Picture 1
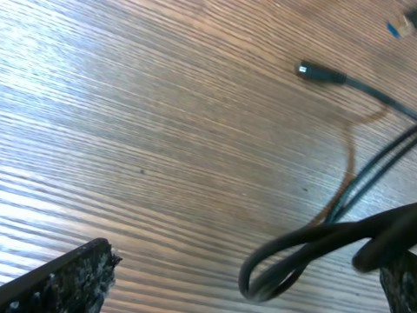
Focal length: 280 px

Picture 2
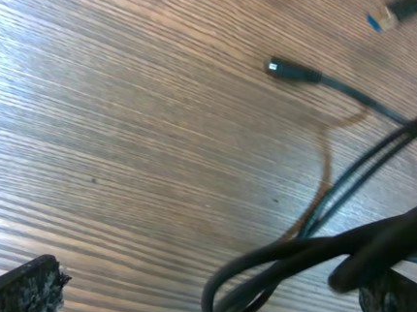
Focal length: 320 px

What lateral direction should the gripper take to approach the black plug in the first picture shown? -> Right.
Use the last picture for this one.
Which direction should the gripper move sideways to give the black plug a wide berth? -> Left.
